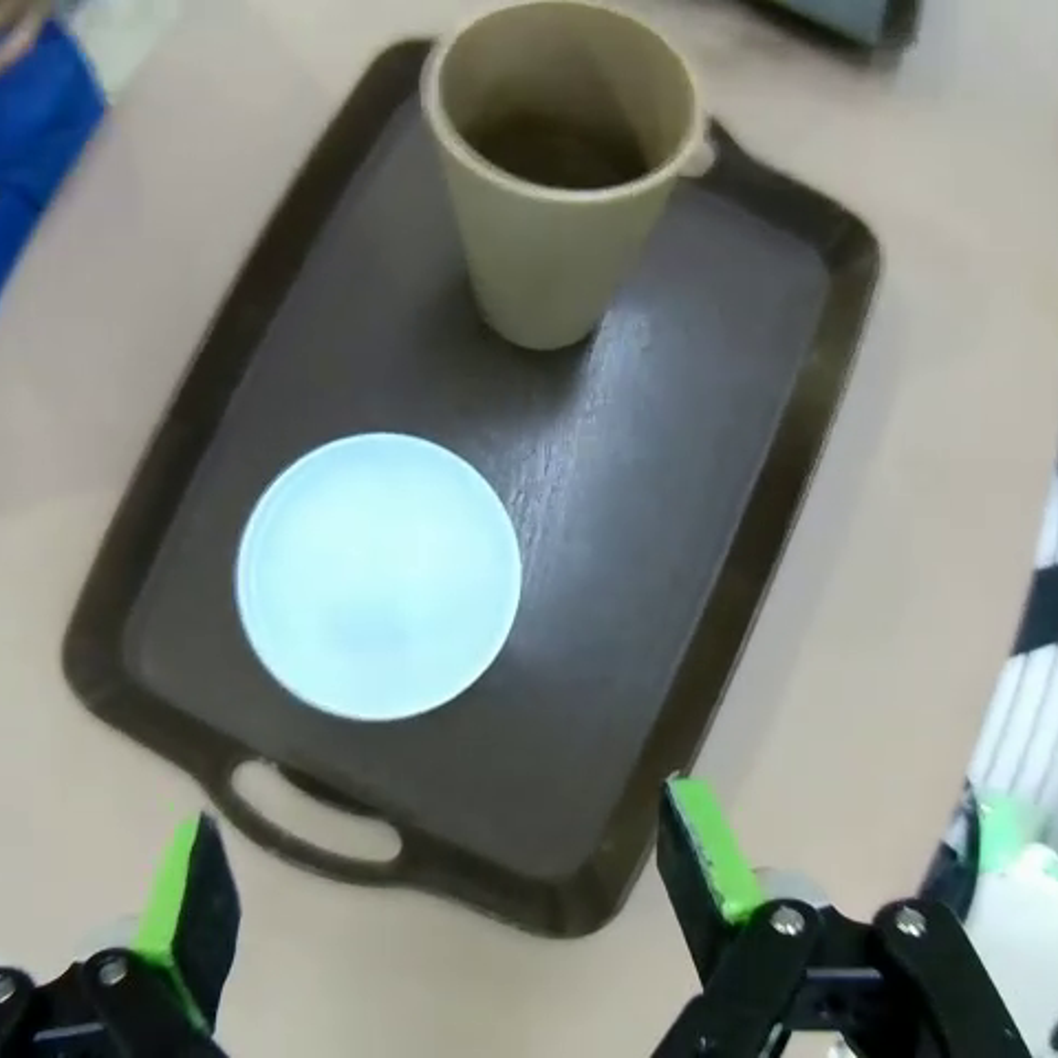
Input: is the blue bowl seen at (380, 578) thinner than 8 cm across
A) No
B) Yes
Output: A)
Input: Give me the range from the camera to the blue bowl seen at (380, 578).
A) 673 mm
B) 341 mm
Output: B)
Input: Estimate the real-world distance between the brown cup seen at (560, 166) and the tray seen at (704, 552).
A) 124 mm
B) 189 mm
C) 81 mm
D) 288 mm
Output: B)
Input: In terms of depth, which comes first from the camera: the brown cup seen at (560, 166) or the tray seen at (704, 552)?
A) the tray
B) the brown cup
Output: B)
